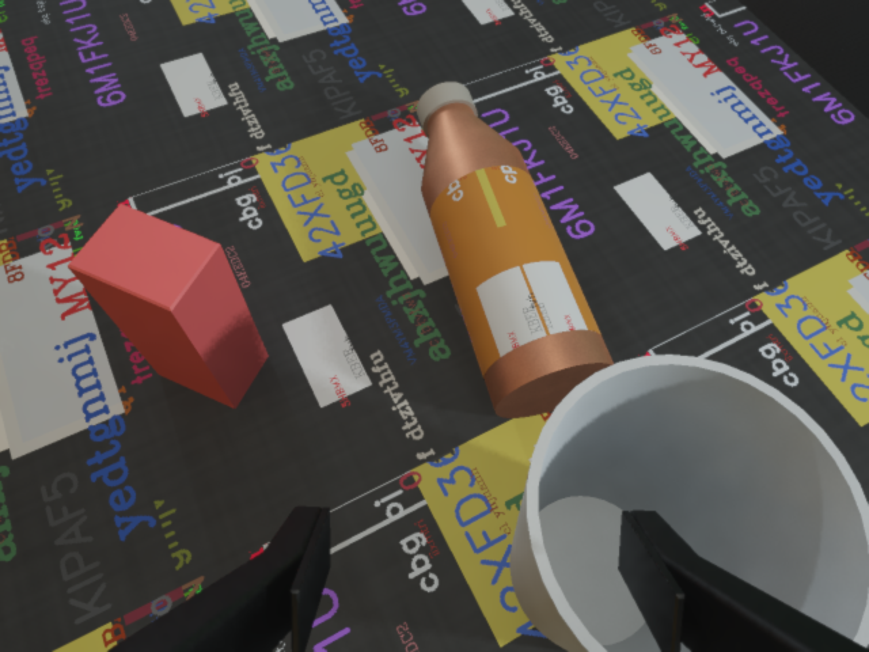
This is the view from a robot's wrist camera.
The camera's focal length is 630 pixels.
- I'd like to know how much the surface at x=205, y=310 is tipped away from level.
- Around 90°.
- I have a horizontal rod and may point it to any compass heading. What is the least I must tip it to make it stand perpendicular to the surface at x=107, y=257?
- Around 90°.
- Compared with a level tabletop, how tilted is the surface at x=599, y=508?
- Around 1°.
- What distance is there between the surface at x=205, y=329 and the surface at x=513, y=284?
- Around 12.1 centimeters.
